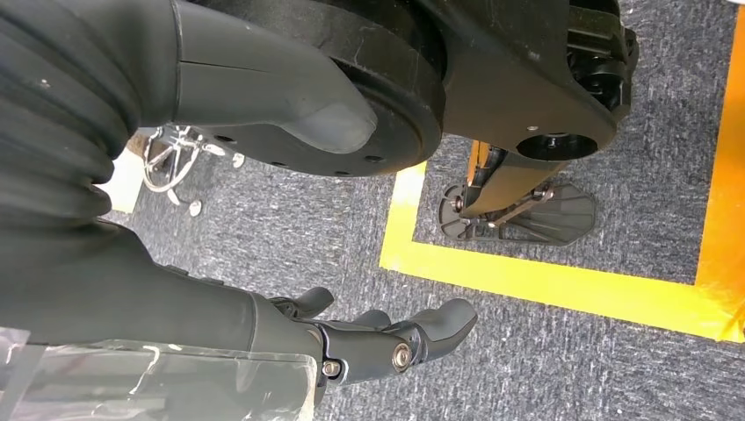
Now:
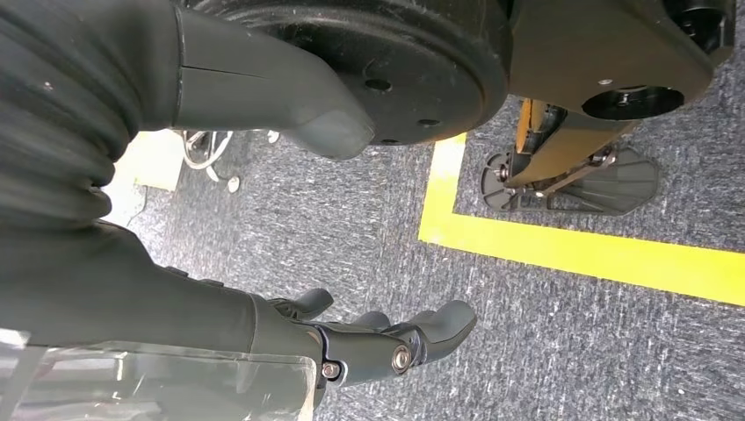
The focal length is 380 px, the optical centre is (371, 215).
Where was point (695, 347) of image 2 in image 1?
[630, 369]
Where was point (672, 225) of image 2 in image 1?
[608, 255]
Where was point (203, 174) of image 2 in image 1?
[163, 197]
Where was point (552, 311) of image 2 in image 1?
[504, 337]
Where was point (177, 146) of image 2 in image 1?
[137, 168]
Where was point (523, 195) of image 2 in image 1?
[477, 225]
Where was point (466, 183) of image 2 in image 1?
[425, 213]
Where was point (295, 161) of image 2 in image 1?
[259, 187]
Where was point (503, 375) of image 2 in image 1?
[460, 401]
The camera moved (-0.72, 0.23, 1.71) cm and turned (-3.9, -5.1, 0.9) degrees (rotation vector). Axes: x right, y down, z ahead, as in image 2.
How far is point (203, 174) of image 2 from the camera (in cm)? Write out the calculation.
Match in image 1: (163, 197)
Lens distortion: small
With the camera's turn undone = (163, 197) rotated by (3.9, 5.1, -0.9) degrees = (204, 175)
Shift in x = 204 − 203 = 1 px, too small to triangulate
Estimated depth ≈ 124.5 cm
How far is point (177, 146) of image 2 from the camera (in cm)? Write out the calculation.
Match in image 1: (137, 168)
Lens distortion: small
With the camera's turn undone = (137, 168) rotated by (3.9, 5.1, -0.9) degrees = (178, 148)
Shift in y = 148 − 146 = 2 px, too small to triangulate
Estimated depth ≈ 134.1 cm
